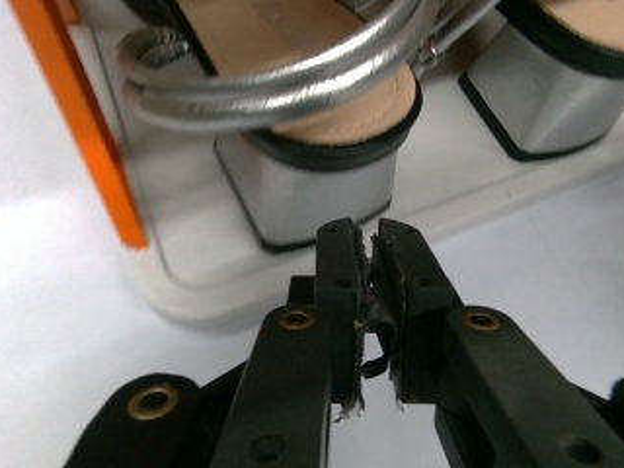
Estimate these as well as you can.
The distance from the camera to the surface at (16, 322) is 13 centimetres.
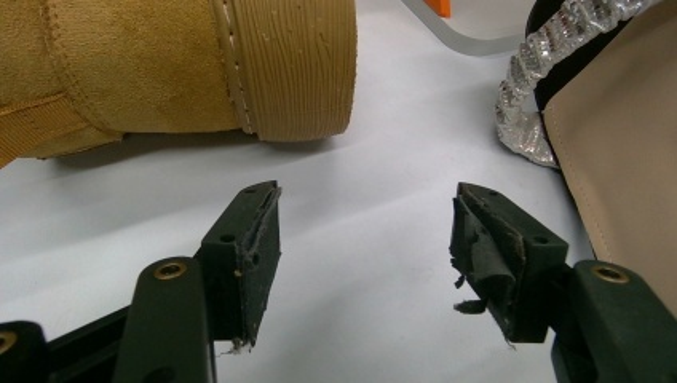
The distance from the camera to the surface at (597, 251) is 14 centimetres.
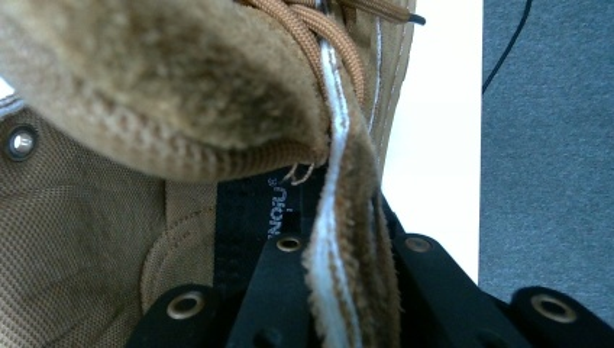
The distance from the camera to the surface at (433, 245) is 8 centimetres.
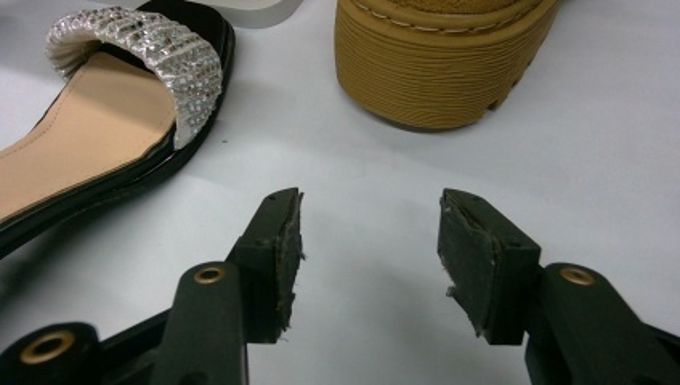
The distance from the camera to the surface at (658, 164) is 14 centimetres.
